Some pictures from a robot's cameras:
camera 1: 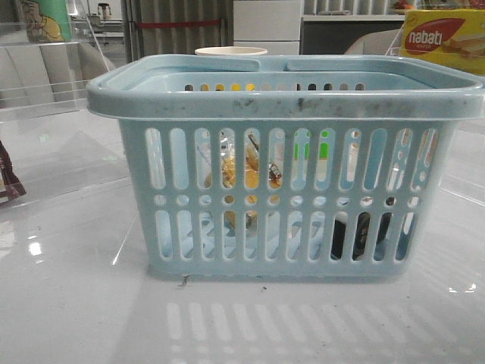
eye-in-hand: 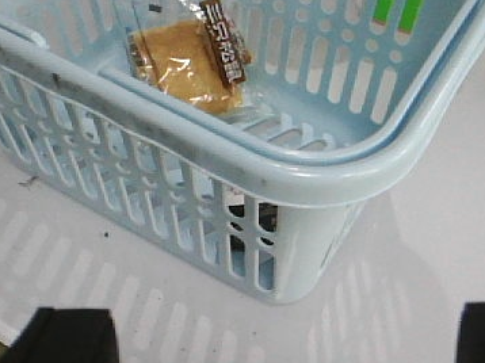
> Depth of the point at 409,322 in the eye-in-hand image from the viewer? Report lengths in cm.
It's about 43.7 centimetres away.
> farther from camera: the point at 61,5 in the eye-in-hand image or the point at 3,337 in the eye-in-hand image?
The more distant is the point at 61,5 in the eye-in-hand image.
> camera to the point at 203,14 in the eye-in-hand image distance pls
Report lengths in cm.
Approximately 47.4 centimetres.
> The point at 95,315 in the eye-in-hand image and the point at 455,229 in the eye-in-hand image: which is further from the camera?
The point at 455,229 in the eye-in-hand image is further.
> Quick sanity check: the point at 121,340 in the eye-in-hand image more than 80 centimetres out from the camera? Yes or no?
no
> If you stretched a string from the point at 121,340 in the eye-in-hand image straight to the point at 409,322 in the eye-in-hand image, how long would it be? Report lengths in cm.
Close to 18.6 centimetres.
